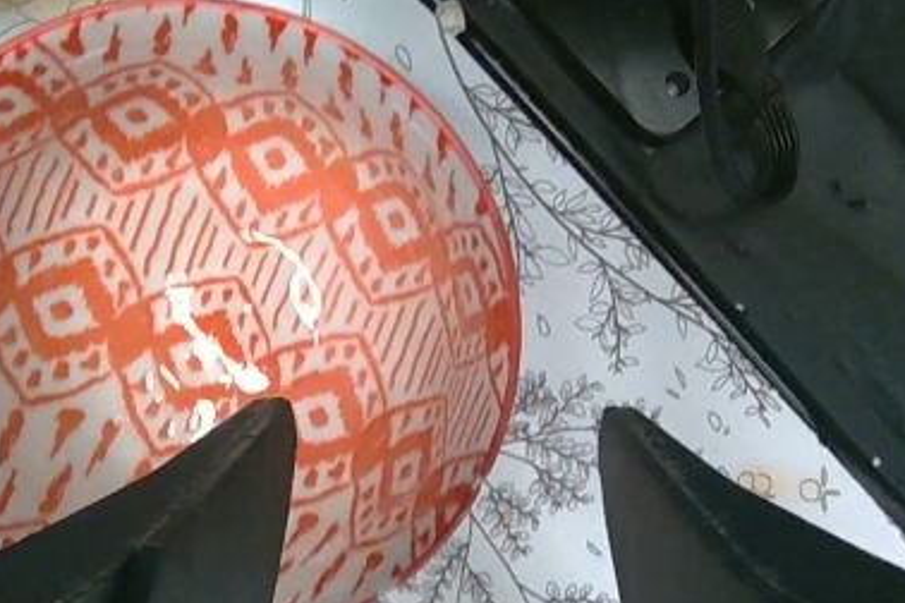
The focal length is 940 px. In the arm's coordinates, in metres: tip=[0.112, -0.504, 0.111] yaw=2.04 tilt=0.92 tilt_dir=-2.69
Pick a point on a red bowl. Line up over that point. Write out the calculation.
Red bowl: at (161, 259)
Where the gripper would land: (442, 413)
Error right in the image ≈ -0.062 m
Error up in the image ≈ 0.031 m
Image right, in the arm's axes = (cos(yaw), sin(yaw)) = (cos(2.04), sin(2.04)) = (-0.452, 0.892)
Image up, in the arm's axes = (-sin(yaw), cos(yaw)) = (-0.892, -0.452)
Move = error right · image right + error up · image up = -0.062 · (-0.452, 0.892) + 0.031 · (-0.892, -0.452) = (0.000, -0.069) m
Target = tip + move = (0.112, -0.504) + (0.000, -0.069) = (0.112, -0.573) m
Distance to move = √(0.000² + (-0.069)²) = 0.069 m
Lined up already (within 0.02 m)? 0.069 ≥ 0.02, so no
